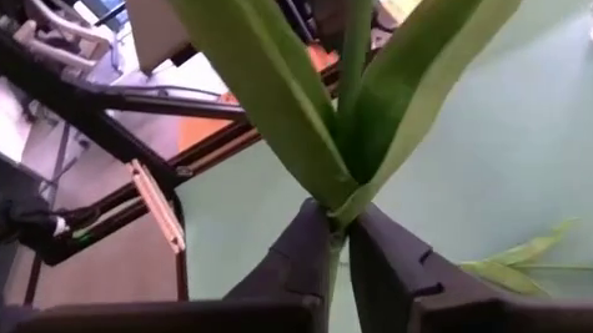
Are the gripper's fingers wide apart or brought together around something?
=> They are brought together around something.
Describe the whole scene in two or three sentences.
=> A dark two-fingered gripper is around the stem of a green plant with long, broad leaves, above a pale green surface. More greenery lies on the surface at the lower right. On the left, dark bars and a cluttered room can be seen in the background.
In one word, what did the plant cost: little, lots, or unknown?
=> Unknown
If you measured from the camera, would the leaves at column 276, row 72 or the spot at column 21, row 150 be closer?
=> the leaves at column 276, row 72
